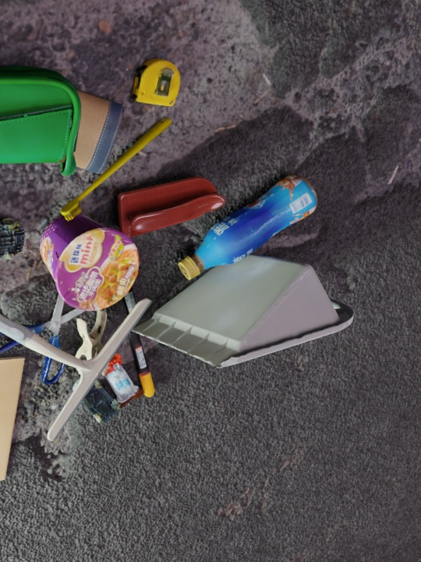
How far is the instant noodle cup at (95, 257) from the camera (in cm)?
90.8
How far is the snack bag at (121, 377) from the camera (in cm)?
107.2
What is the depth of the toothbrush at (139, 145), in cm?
90.6
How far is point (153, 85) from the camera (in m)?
0.88
